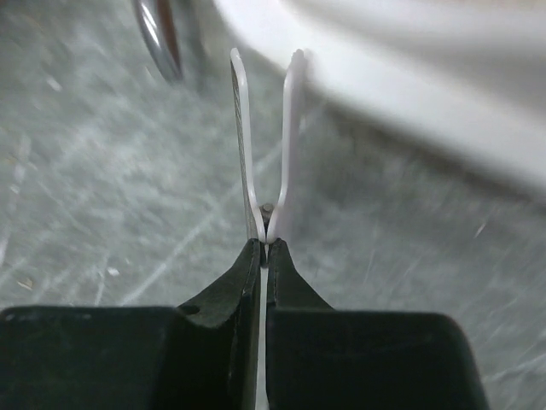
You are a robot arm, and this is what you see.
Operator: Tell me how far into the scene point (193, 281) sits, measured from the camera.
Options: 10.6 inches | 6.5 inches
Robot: 10.6 inches
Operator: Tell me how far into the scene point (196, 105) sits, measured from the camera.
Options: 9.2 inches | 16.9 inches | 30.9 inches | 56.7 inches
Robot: 9.2 inches
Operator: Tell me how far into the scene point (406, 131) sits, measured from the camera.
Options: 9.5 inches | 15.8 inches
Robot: 9.5 inches
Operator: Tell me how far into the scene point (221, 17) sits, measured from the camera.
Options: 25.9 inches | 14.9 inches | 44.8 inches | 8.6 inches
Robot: 8.6 inches
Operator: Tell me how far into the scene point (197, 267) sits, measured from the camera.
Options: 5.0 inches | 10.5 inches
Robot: 10.5 inches
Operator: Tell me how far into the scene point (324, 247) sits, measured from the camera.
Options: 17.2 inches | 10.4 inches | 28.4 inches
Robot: 10.4 inches
